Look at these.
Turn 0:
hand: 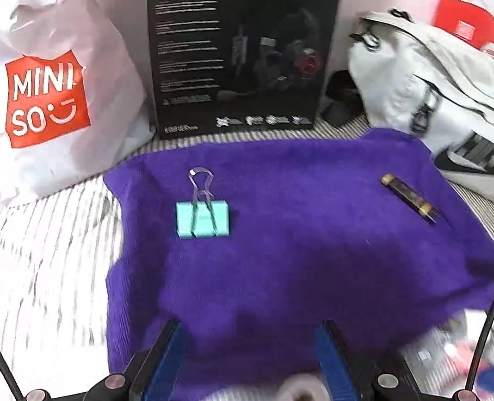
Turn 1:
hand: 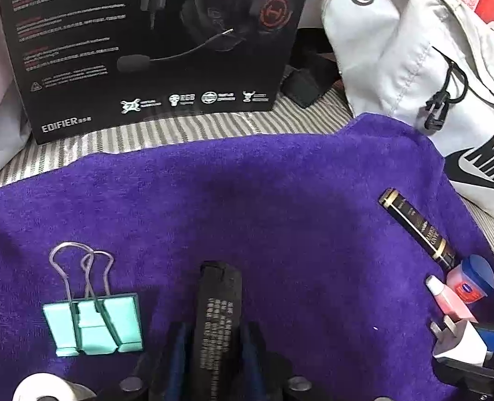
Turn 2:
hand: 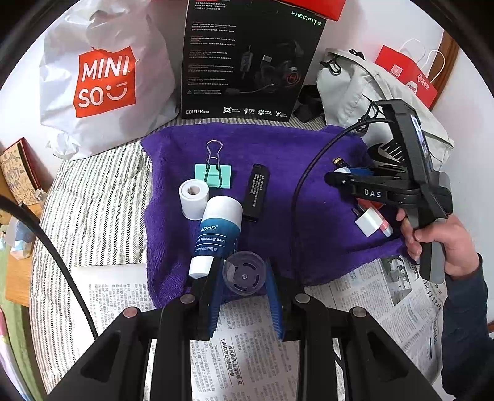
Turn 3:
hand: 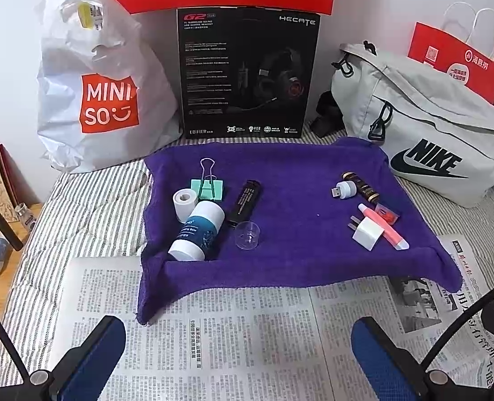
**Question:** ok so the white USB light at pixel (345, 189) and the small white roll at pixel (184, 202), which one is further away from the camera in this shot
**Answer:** white USB light

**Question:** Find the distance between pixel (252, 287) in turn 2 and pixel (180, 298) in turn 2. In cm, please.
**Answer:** 5.1

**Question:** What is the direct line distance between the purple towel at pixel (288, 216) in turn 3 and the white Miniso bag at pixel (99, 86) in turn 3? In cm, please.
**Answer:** 30.4

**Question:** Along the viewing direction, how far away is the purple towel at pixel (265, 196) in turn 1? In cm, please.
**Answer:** 17.3

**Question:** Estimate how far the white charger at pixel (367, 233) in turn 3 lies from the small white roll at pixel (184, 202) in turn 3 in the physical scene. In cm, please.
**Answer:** 21.2

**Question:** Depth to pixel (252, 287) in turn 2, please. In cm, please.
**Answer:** 11.3

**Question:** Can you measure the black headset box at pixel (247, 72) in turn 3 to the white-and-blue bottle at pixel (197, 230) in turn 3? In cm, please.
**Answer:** 27.2

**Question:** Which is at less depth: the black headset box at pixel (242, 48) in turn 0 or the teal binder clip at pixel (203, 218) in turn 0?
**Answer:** teal binder clip

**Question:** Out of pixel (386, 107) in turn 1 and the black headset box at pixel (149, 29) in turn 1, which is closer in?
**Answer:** black headset box at pixel (149, 29) in turn 1

